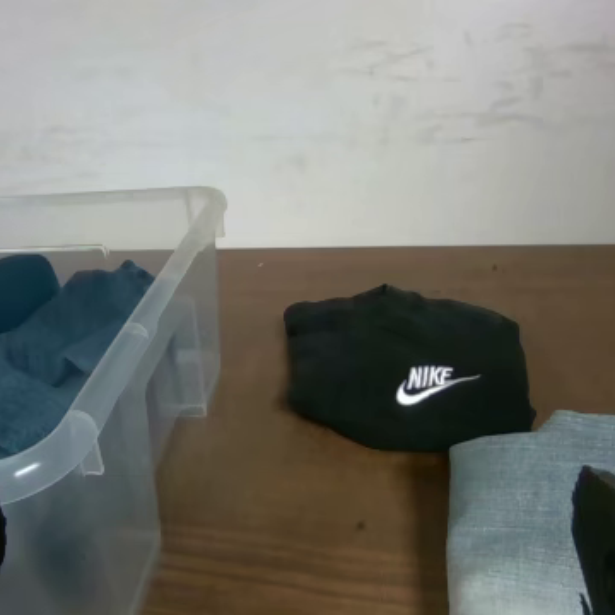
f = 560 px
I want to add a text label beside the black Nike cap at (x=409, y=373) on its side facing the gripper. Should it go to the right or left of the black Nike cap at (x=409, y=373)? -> Left.
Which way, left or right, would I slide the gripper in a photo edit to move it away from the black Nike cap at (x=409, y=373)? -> Left.
